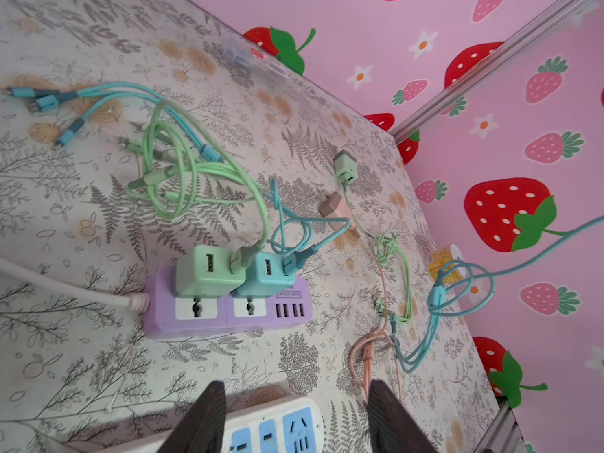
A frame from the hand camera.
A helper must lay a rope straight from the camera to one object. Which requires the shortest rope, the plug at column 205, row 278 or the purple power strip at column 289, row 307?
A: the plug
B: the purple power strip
A

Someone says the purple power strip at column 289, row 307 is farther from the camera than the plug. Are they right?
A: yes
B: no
A

